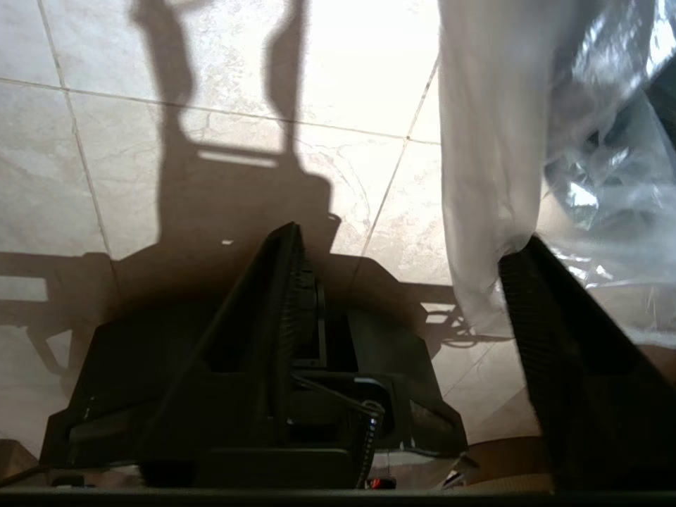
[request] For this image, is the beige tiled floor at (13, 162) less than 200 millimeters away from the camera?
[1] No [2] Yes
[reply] 1
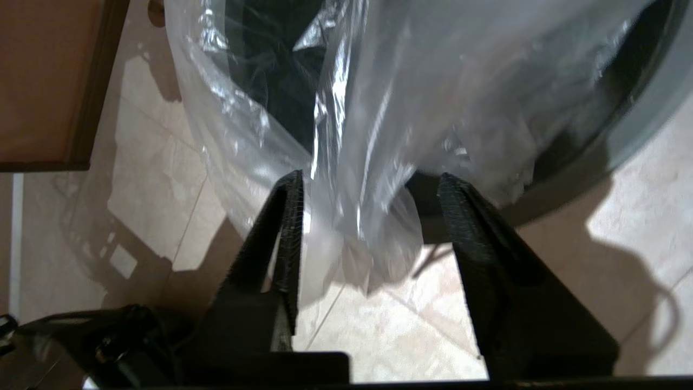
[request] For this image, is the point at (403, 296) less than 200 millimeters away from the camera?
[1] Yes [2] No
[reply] 2
